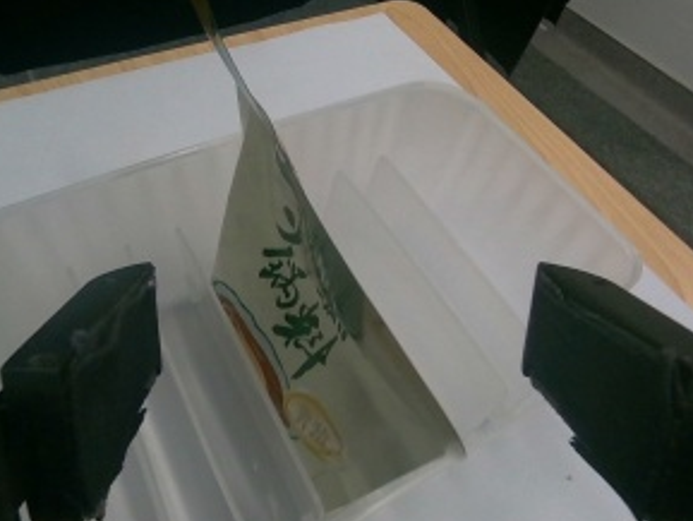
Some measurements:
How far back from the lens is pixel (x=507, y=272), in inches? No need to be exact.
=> 10
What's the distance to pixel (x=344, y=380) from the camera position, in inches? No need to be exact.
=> 6
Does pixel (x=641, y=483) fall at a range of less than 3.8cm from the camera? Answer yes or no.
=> No
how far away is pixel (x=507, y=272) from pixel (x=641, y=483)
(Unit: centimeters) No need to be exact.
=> 19
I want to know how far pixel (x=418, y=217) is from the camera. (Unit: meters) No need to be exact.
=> 0.25
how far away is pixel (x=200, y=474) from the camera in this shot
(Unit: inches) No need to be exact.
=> 9
